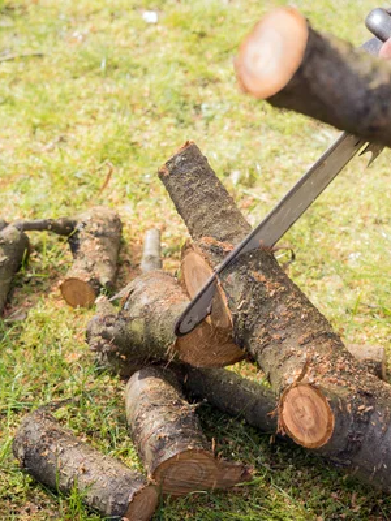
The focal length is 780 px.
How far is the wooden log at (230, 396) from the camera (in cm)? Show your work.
Opposite edges: (185, 371), (276, 416)
True size ≈ 41.9 cm
Size in pixels = √((276 - 185)² + (416 - 371)²) = 102 px
Distance from the camera = focal length × true size / size in pixels = 780 × 41.9 / 102 = 320.4 cm
